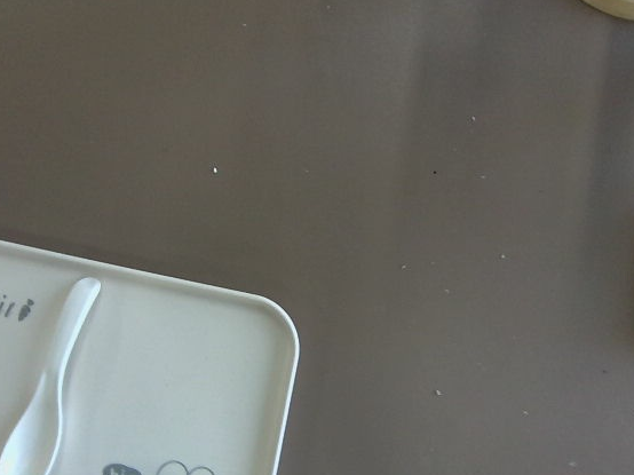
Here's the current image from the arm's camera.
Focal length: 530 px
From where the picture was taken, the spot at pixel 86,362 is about 366 millimeters away.
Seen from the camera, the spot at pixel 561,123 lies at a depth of 347 millimeters.
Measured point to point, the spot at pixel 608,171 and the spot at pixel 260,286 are 241 millimeters apart.
